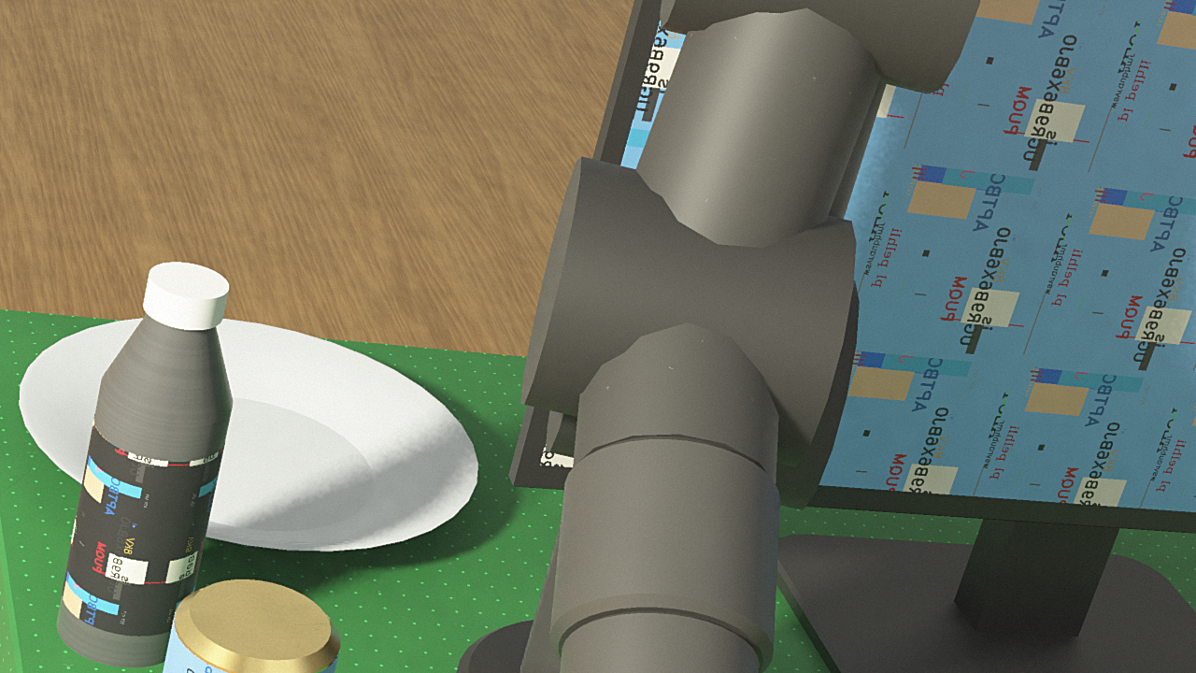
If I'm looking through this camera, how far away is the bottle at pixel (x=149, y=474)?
About 94.8 cm
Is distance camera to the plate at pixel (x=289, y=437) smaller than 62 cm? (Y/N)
N
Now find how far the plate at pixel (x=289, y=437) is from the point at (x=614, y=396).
About 39.1 cm
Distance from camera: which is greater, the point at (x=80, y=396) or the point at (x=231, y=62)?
The point at (x=231, y=62)
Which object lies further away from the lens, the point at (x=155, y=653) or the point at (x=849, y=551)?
The point at (x=849, y=551)
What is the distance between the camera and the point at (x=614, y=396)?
About 81.4 cm
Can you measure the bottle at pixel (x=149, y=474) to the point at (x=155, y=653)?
About 8.4 cm
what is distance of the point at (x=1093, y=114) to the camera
About 102.8 cm
